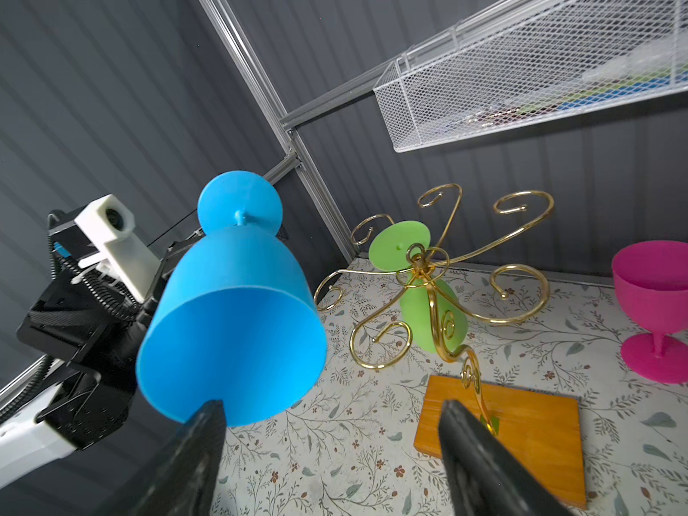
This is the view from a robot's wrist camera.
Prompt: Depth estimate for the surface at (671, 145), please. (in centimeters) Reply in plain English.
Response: The range from the camera to the surface at (671, 145) is 40.0 cm.

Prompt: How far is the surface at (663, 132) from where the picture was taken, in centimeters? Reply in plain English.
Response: The camera is separated from the surface at (663, 132) by 39.6 cm.

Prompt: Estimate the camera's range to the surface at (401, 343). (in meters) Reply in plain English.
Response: In camera coordinates, the surface at (401, 343) has a depth of 0.659 m.

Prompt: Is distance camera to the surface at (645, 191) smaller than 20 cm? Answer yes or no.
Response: No

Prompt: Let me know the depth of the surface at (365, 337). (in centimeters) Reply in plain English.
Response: From the viewpoint of this photo, the surface at (365, 337) is 72.2 cm away.

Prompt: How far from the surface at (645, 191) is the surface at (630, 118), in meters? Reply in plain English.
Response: Measured in 3D, the distance from the surface at (630, 118) to the surface at (645, 191) is 0.114 m.

